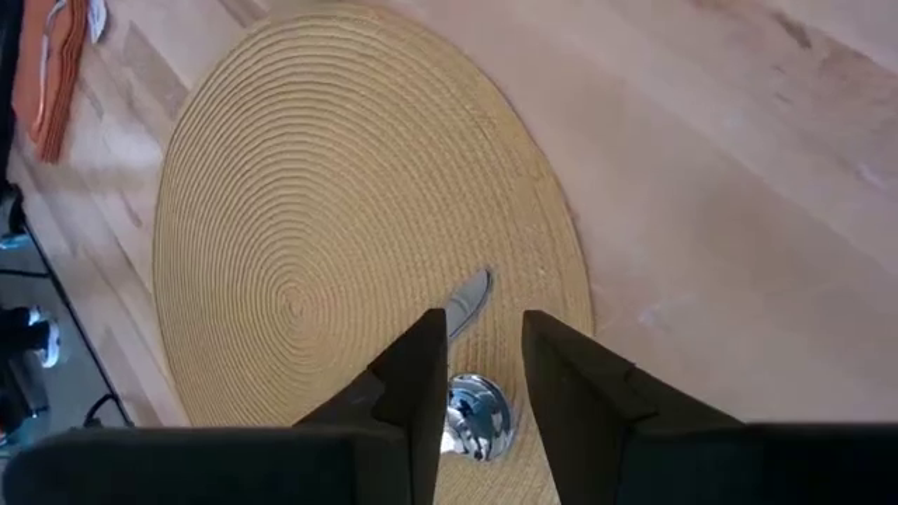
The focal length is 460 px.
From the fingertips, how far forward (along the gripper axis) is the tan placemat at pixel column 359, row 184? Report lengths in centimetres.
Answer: 16.0
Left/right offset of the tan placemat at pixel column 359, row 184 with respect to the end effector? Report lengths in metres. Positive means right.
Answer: -0.060
